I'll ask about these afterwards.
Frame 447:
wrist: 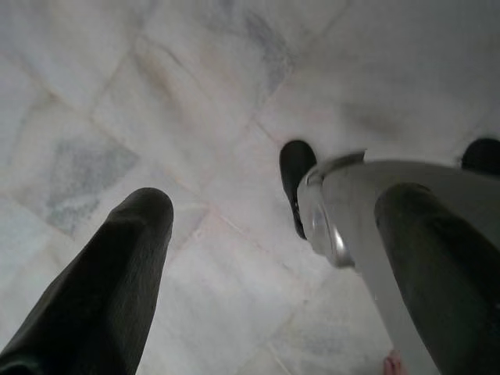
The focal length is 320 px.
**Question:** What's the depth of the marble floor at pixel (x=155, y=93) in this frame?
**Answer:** 59.5 cm.

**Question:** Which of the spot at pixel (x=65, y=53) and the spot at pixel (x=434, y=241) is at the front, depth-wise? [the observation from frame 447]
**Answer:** The spot at pixel (x=434, y=241).

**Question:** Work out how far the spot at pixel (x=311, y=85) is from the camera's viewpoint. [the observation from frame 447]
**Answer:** 57.1 cm.

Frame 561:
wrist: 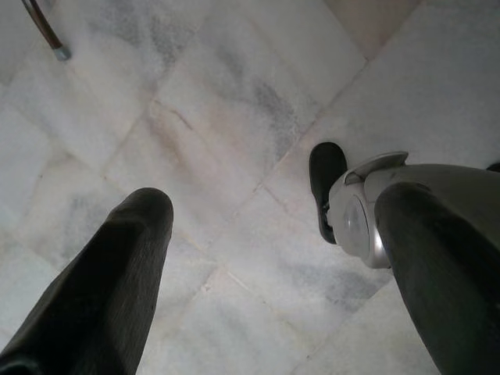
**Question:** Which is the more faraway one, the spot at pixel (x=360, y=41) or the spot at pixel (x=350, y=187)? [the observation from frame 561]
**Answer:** The spot at pixel (x=360, y=41).

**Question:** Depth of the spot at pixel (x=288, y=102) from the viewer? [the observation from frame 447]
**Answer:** 57.8 cm.

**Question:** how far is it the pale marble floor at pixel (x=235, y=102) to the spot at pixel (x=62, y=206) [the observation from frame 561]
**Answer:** 41.9 cm.

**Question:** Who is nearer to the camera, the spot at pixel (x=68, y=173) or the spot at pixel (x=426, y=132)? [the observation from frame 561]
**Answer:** The spot at pixel (x=426, y=132).

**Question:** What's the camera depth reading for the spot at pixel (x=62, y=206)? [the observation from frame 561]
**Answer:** 66.0 cm.

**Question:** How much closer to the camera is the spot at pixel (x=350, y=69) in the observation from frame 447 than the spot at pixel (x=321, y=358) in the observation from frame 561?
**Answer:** 8.4 cm.

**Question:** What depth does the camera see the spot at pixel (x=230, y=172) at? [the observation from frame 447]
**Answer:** 60.5 cm.

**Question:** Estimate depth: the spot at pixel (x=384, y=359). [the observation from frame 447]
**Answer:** 62.8 cm.

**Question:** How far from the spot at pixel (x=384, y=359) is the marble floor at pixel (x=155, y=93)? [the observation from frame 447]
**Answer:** 68.1 cm.

